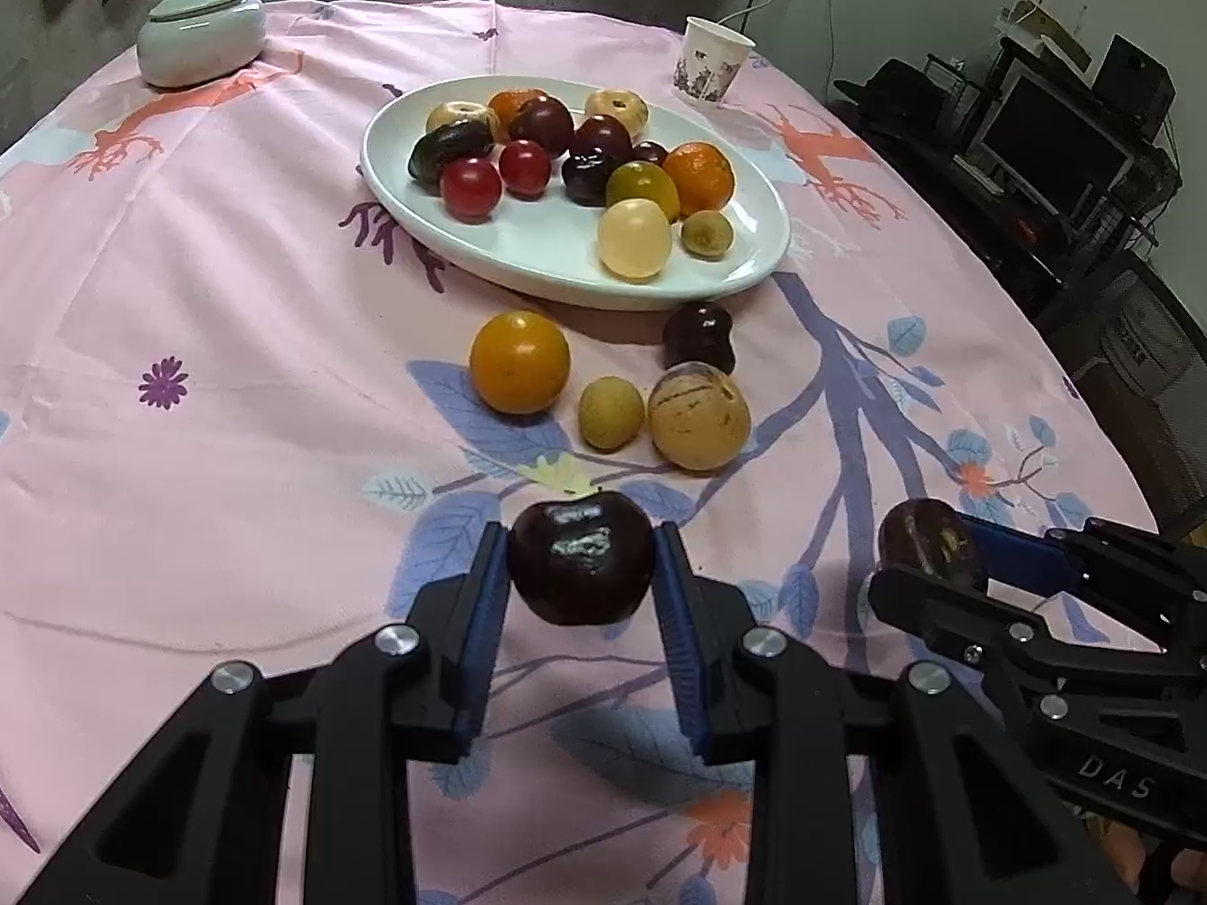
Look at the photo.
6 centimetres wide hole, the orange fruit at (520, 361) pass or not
Yes

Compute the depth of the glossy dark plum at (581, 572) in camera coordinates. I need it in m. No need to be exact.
Estimated at 0.11 metres.

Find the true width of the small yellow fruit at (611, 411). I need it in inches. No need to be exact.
About 1 inch, judging by the image.

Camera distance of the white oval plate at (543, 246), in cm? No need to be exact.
I'd say 28 centimetres.

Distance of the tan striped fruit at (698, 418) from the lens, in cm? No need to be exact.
About 20 centimetres.

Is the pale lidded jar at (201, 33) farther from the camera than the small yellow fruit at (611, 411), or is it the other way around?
The pale lidded jar, I'd say.

